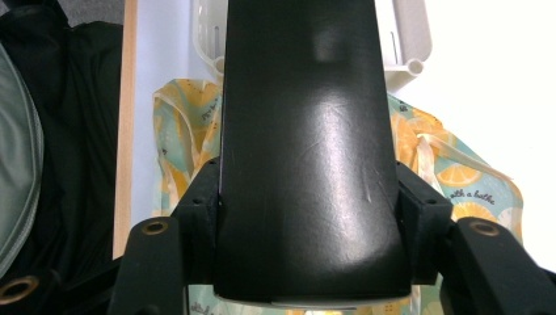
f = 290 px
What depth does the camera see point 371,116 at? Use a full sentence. From where the picture was taken, point 371,116 is about 9 centimetres away.
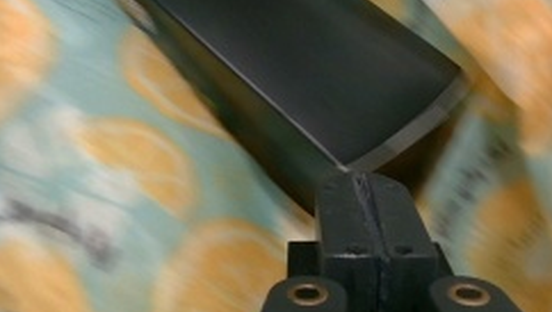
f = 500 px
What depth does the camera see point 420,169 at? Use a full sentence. From where the picture was taken, point 420,169 is about 13 centimetres away.
